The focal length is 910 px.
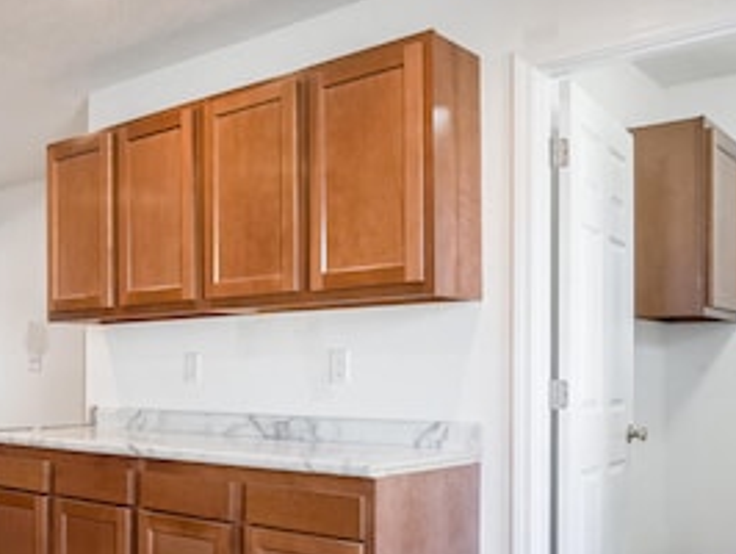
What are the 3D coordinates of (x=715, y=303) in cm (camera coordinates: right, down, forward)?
(129, 13, 379)

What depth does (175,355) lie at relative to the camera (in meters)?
3.62

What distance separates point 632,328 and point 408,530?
155 centimetres

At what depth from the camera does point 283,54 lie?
343cm

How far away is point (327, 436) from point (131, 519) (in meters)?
0.74

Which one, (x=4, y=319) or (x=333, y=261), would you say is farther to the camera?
(x=4, y=319)

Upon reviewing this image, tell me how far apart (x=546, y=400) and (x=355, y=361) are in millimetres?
650

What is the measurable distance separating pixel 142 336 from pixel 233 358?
1.67 feet

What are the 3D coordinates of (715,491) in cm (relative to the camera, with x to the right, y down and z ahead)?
(147, 95, 419)

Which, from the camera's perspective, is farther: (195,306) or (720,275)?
(720,275)

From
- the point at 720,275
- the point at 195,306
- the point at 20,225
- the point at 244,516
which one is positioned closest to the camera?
the point at 244,516

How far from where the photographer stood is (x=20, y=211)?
5.90 meters

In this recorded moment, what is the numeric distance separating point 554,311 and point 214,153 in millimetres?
1230

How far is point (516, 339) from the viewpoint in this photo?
2846mm

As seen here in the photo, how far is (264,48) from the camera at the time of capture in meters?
3.50

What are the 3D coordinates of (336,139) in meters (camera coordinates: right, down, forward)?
(-0.11, -0.41, 2.88)

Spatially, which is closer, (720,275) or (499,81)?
(499,81)

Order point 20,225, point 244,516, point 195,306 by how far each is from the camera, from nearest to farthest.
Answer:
point 244,516 → point 195,306 → point 20,225

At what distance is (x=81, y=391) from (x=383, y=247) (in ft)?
10.9

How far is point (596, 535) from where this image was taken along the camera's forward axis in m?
3.17

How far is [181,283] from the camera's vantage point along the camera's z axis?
10.5 feet

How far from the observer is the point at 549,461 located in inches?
114

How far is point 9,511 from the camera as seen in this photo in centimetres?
328
